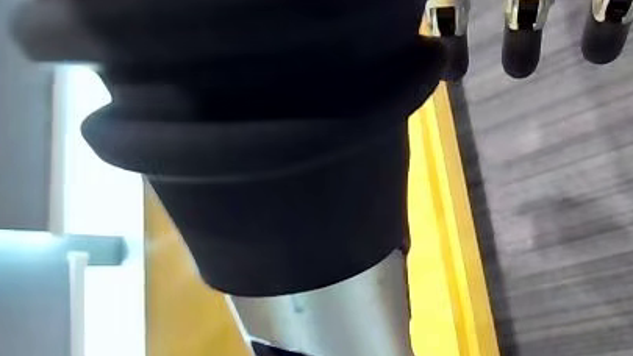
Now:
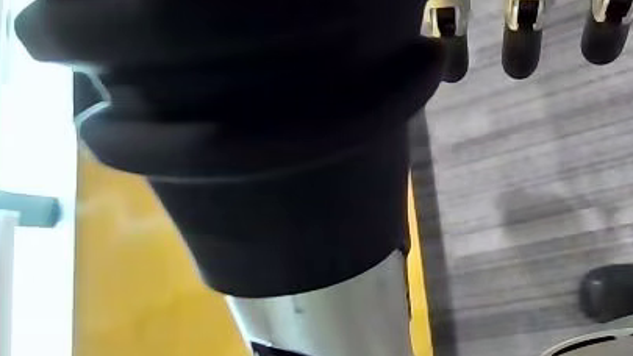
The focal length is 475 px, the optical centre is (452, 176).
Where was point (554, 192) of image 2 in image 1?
[614, 206]
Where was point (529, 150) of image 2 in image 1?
[584, 163]
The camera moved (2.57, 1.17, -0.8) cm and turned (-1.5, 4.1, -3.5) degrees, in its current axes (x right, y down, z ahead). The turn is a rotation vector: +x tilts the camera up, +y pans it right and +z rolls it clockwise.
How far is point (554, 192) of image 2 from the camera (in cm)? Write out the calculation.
Same point in image 1: (614, 206)
Lens distortion: small
Corrected for the turn = (614, 206) rotated by (1.5, -4.1, 3.5) degrees = (575, 202)
Disparity in x = 575 - 554 = 21 px
Pixels from centre = 575 - 452 = 123 px
Depth = (focal length * move right - pixels from centre * move ahead) / disparity = (475 * 2.57 - 123 * (-0.8)) / 21 = (1220.75 - (-98.4)) / 21 = 1319.15 / 21 = 62.8 cm
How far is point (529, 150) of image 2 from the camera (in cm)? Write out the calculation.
Same point in image 1: (584, 163)
Lens distortion: small
Corrected for the turn = (584, 163) rotated by (1.5, -4.1, 3.5) degrees = (549, 158)
Disparity in x = 549 - 529 = 20 px
Pixels from centre = 549 - 452 = 97 px
Depth = (focal length * move right - pixels from centre * move ahead) / disparity = (475 * 2.57 - 97 * (-0.8)) / 20 = (1220.75 - (-77.6)) / 20 = 1298.35 / 20 = 64.9 cm
